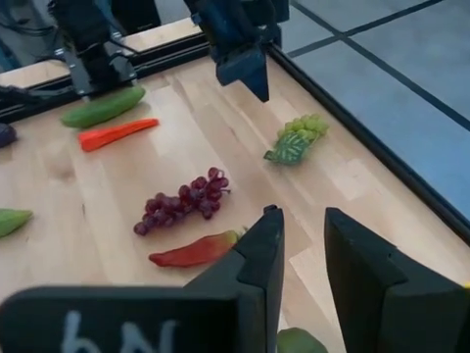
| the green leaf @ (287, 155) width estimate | 2.2 in |
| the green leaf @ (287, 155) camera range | 20.9 in |
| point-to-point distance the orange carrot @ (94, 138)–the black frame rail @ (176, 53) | 12.0 in |
